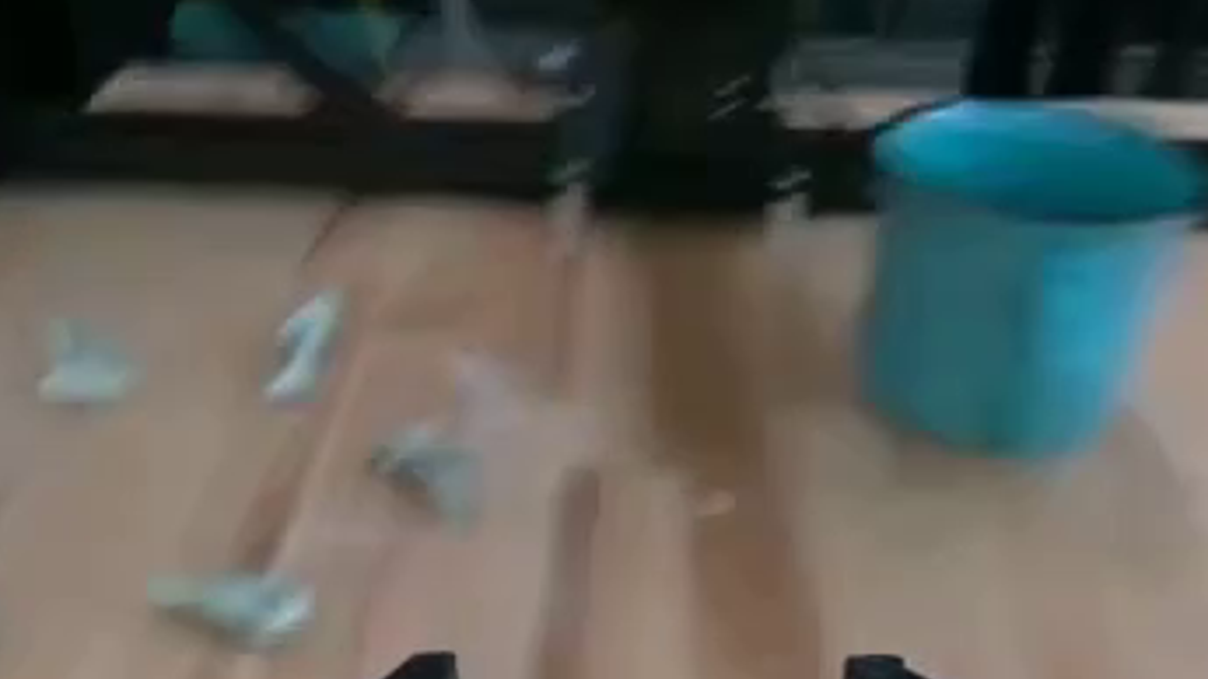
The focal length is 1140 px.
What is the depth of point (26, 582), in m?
0.36
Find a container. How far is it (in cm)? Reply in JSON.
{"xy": [1034, 236], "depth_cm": 35.6}
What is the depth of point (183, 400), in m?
0.44
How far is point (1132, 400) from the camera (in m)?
0.45
